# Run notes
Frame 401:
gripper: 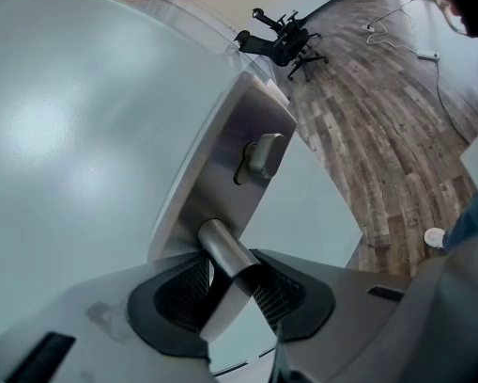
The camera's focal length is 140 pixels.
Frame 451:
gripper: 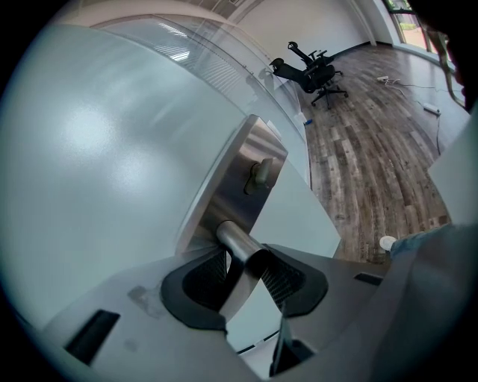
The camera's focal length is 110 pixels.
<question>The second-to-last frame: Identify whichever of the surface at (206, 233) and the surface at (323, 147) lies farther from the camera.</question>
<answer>surface at (323, 147)</answer>
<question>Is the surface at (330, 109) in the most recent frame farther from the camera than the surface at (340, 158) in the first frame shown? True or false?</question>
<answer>true</answer>
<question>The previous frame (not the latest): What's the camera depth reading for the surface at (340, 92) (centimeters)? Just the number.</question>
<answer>112.8</answer>
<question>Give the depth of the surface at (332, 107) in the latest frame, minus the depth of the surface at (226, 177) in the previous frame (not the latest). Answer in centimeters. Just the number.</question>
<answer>113.4</answer>
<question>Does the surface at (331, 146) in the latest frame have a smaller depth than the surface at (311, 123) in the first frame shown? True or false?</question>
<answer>true</answer>
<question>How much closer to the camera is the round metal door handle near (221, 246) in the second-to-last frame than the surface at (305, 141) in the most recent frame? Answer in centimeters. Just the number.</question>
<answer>128.2</answer>
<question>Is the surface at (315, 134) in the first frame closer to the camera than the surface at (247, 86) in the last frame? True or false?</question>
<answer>false</answer>
